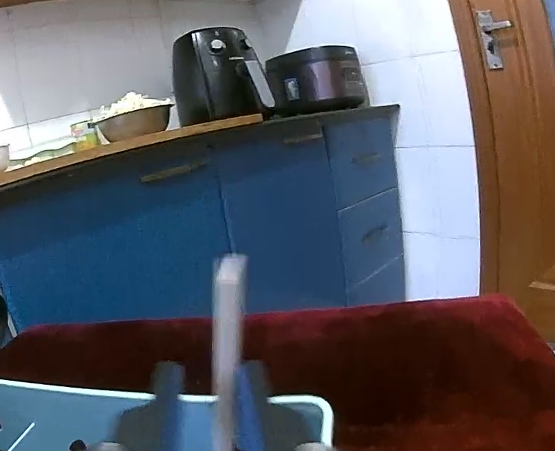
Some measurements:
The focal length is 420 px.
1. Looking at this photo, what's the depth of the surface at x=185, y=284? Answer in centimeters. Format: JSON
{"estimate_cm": 80.0}
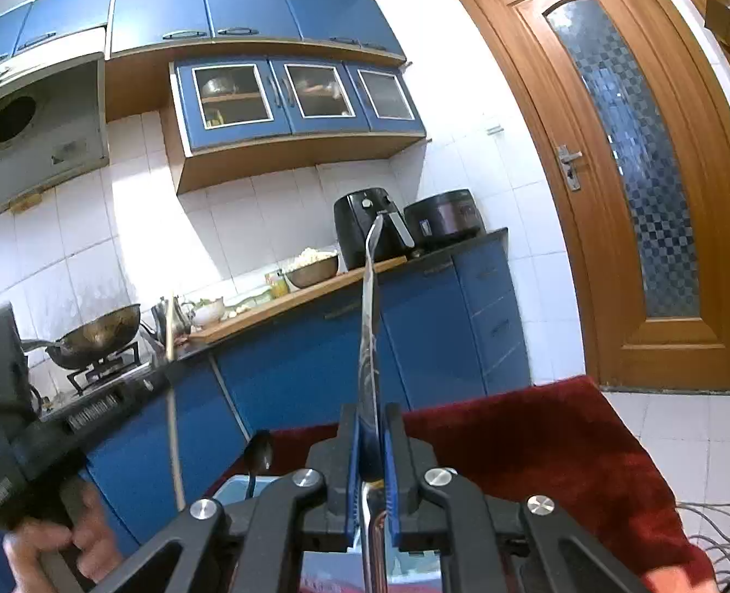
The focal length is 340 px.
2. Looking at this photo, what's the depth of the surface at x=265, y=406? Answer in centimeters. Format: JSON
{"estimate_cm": 71.0}
